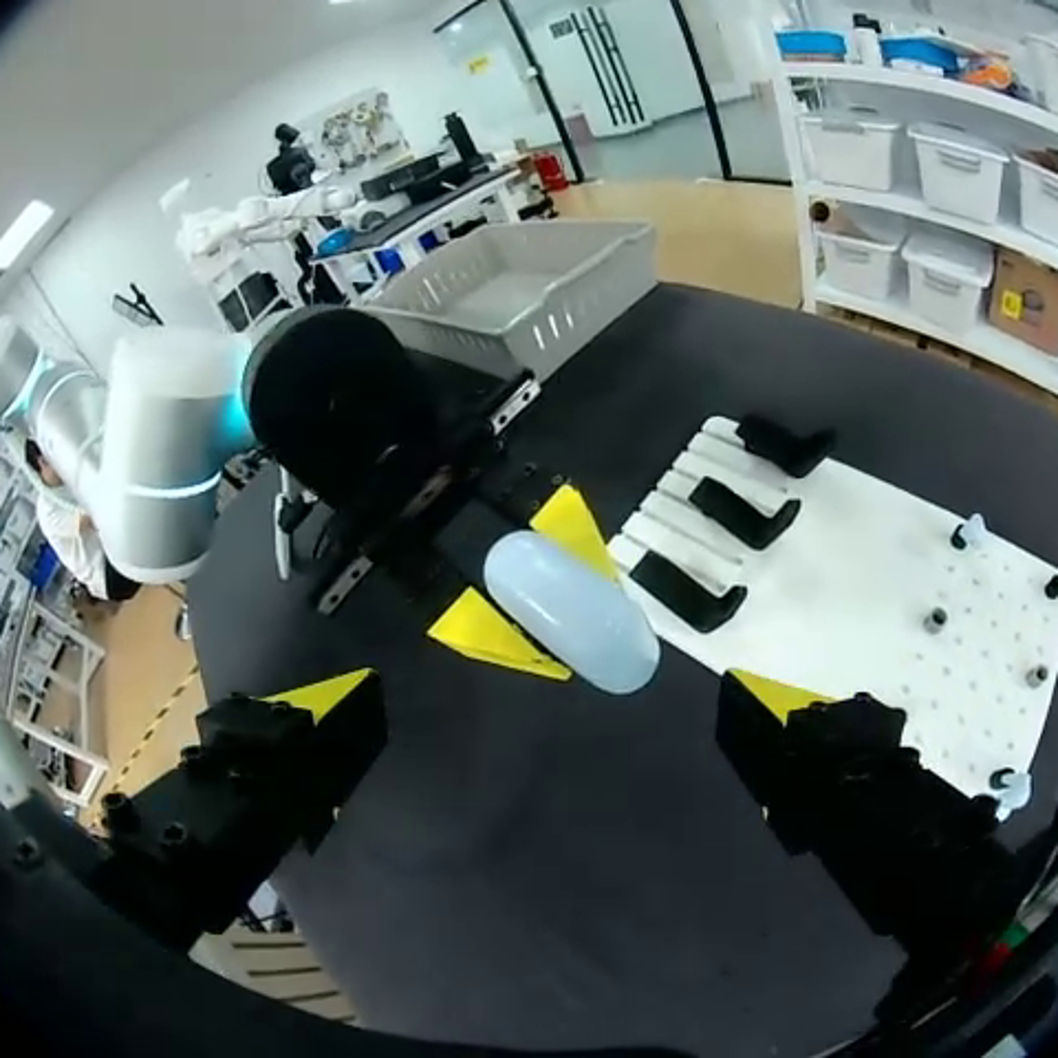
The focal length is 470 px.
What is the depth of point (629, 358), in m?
0.417
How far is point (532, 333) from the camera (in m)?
0.397
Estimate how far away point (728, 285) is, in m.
1.824
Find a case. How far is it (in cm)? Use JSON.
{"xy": [574, 616], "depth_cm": 11.1}
